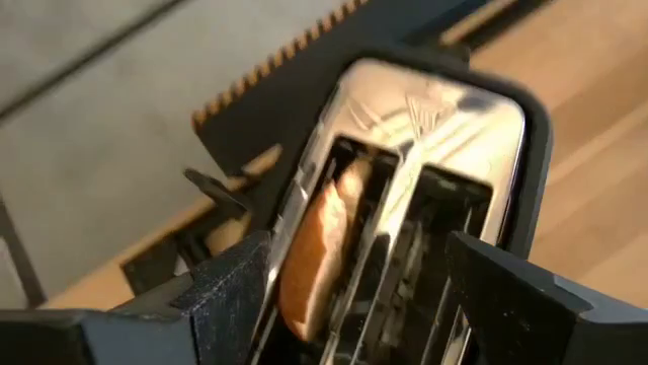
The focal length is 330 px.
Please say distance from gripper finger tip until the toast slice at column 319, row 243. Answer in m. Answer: About 0.04 meters.
